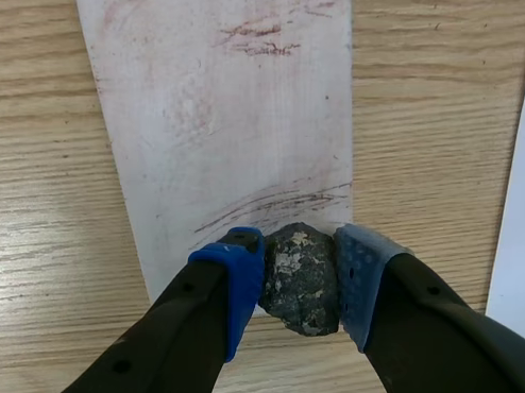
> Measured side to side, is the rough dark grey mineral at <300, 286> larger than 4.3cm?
No.
